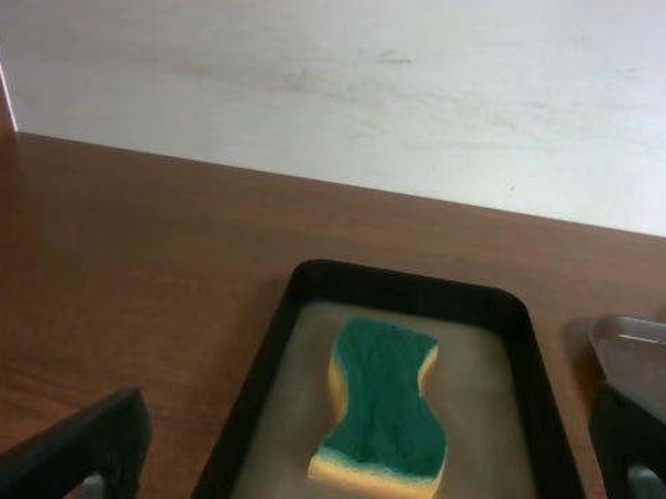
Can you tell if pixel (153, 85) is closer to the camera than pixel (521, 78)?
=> no
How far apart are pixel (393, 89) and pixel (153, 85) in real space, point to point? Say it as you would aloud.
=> twelve inches
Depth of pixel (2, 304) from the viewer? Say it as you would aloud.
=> fourteen inches
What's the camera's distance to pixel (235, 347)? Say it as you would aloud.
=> thirteen inches
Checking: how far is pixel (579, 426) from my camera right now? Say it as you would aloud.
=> twelve inches
